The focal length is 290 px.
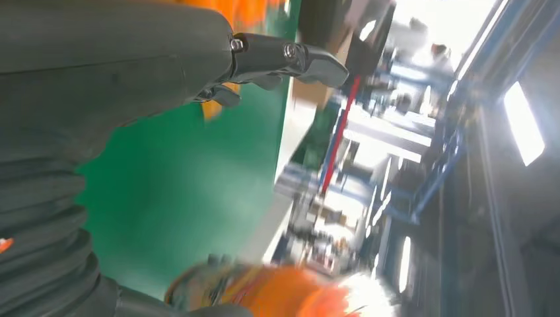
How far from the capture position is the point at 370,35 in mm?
997
